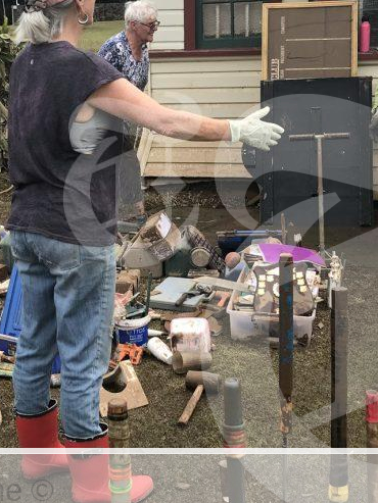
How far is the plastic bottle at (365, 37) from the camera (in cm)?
731.6
